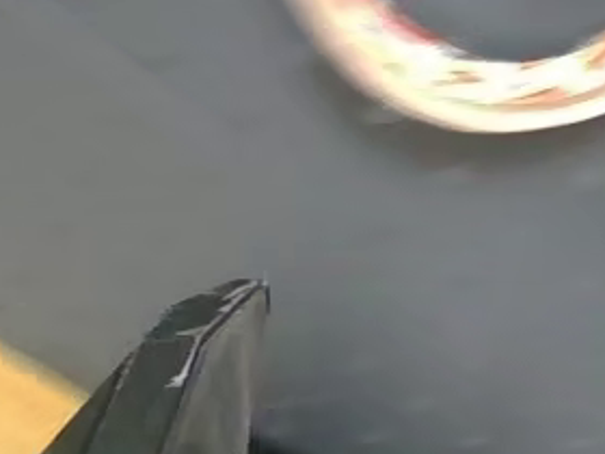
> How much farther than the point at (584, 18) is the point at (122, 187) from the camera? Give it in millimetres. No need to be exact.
Roughly 61 mm.
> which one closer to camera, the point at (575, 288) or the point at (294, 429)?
The point at (575, 288).
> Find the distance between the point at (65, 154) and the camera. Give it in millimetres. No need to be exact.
Roughly 242 mm.
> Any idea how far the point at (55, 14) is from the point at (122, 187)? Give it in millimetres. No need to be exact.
Roughly 48 mm.
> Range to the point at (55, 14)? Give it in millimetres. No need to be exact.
Roughly 217 mm.
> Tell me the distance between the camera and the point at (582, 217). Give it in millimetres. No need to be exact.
Roughly 215 mm.
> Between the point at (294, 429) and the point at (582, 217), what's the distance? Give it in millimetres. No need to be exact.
Roughly 126 mm.
